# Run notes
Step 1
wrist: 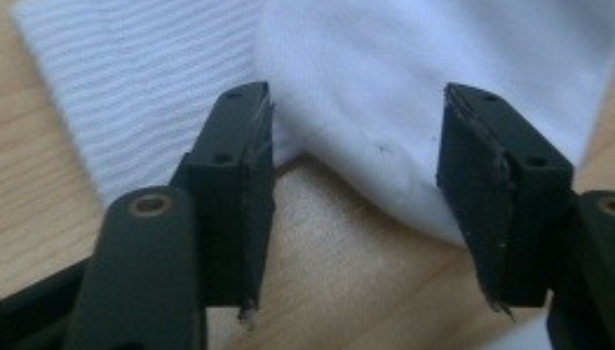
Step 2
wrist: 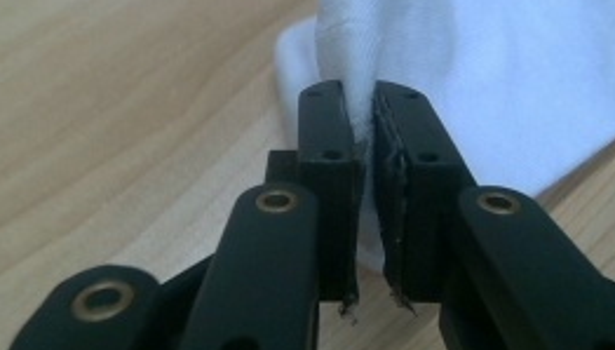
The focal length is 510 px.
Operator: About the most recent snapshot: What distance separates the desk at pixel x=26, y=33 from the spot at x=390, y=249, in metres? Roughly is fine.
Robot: Around 0.14 m.
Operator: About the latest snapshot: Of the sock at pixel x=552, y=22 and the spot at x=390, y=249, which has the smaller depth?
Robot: The spot at x=390, y=249.
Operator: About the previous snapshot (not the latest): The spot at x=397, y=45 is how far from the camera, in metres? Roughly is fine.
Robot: Around 0.11 m.
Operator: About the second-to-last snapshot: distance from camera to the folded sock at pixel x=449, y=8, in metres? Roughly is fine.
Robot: Around 0.12 m.
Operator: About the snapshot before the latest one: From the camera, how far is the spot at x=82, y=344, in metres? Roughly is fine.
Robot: Around 0.05 m.
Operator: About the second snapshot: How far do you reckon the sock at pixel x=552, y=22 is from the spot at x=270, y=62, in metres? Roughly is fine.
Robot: Around 0.09 m.
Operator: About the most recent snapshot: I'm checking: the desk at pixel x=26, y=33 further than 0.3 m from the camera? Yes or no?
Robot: No.
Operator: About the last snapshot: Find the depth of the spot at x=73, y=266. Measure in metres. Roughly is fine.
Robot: Around 0.14 m.
